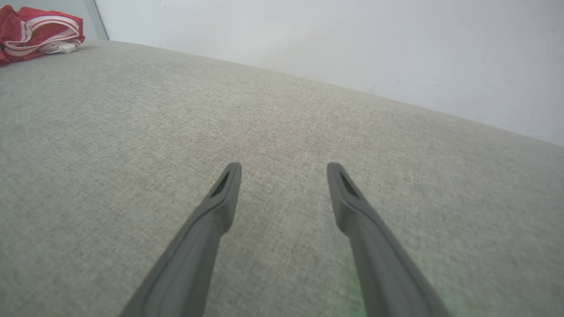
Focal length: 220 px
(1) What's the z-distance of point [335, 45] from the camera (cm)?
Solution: About 42.7cm
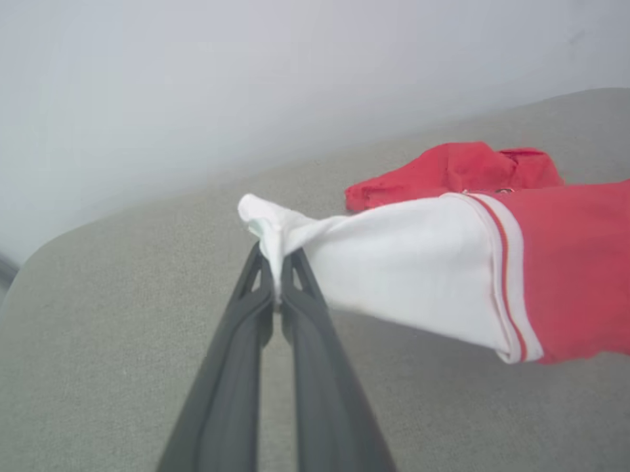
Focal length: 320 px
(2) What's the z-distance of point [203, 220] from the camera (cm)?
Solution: About 42.9cm
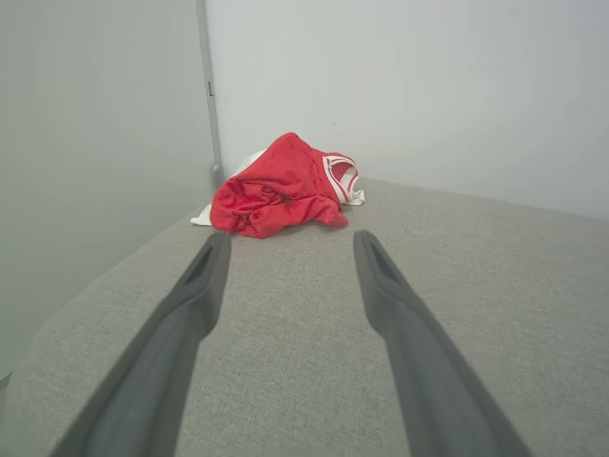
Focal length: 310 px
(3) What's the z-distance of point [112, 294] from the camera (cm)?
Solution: About 30.7cm
